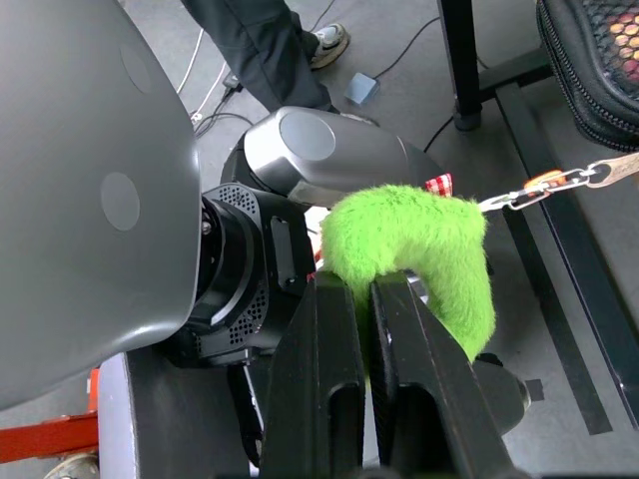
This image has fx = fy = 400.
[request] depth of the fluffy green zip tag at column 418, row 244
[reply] It's 9.9 cm away.
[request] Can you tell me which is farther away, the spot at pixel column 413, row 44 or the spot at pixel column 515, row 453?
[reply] The spot at pixel column 413, row 44 is the more distant one.
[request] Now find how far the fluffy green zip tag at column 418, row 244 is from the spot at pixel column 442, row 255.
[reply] I get 0.9 cm.
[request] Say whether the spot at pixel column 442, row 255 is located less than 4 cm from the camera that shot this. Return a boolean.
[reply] False
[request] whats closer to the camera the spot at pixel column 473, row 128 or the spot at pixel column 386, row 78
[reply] That would be the spot at pixel column 473, row 128.
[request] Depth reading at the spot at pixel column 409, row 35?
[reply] 104.4 cm.
